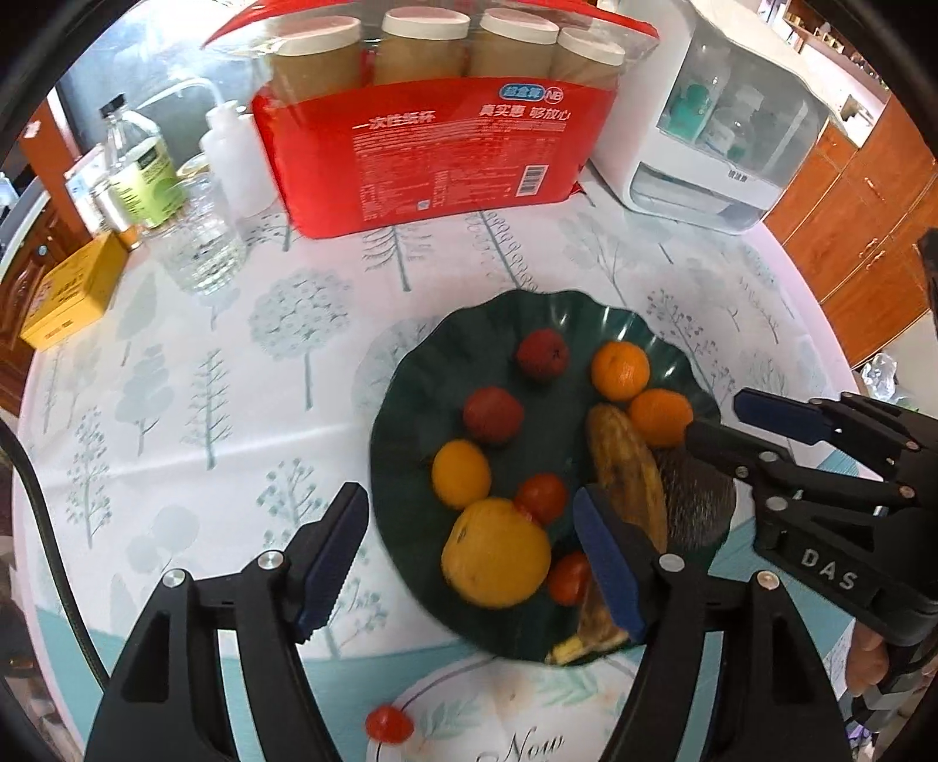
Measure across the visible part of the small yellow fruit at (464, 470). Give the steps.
Actual size: about 3.3 cm
Edge pixels: (432, 486), (487, 460)
Size in pixels = sqrt((487 - 432)^2 + (486 - 460)^2) = 61 px
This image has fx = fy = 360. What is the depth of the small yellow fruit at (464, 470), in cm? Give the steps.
Distance from the camera = focal length * actual size / size in pixels = 360 * 3.3 / 61 = 19.5 cm
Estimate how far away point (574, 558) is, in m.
0.175
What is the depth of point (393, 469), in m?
0.192
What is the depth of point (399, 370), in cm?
20.8
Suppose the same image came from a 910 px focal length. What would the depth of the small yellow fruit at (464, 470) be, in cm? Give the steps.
Distance from the camera = focal length * actual size / size in pixels = 910 * 3.3 / 61 = 49.2 cm
